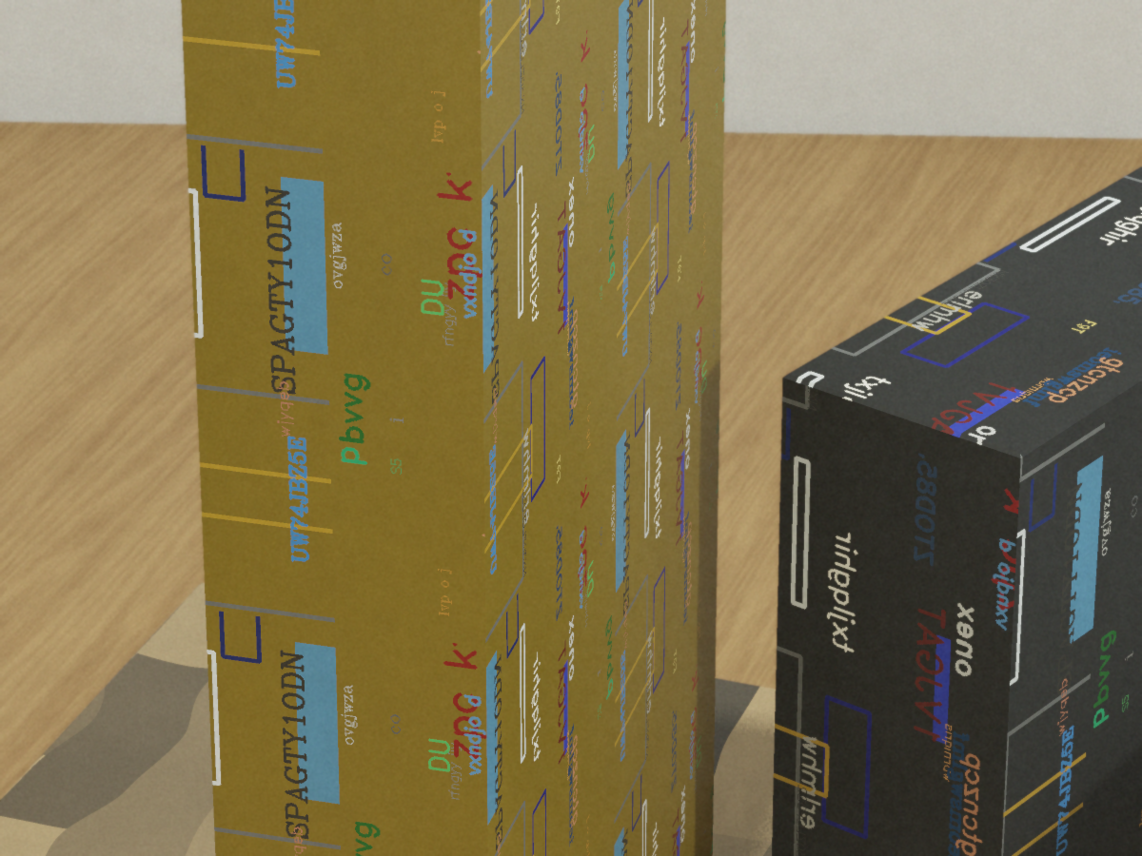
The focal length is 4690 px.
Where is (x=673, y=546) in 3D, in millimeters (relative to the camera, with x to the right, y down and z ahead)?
(23, 26, 1035)

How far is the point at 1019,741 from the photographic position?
1024mm

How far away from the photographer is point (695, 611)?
1.07 metres

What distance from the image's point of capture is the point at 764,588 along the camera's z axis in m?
2.88

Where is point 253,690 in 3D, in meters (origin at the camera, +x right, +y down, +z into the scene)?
(-0.061, 0.051, 0.904)

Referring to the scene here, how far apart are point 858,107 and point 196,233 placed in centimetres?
265.4

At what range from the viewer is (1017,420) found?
1.00m

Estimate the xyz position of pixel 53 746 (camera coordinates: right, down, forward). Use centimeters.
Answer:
(-12.9, 7.9, 116.7)

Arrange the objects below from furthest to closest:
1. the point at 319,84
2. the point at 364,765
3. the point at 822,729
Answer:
the point at 822,729 > the point at 364,765 > the point at 319,84

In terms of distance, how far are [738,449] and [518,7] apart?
2.20m

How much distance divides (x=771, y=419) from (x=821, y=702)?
2.03m

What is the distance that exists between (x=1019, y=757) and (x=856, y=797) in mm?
46

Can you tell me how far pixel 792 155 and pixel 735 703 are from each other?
90.62 inches

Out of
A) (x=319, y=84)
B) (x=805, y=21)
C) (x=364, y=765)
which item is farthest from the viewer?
(x=805, y=21)

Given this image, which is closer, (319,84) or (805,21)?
(319,84)

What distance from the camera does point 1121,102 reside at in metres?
3.48

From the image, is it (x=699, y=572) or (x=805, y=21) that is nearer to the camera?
(x=699, y=572)

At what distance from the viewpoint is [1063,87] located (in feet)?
11.42

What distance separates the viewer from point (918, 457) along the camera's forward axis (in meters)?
1.01

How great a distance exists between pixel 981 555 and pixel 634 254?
0.11 meters

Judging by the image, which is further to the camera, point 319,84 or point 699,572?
point 699,572

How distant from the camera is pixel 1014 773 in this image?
1.03 metres

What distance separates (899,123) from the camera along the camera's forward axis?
137.74 inches
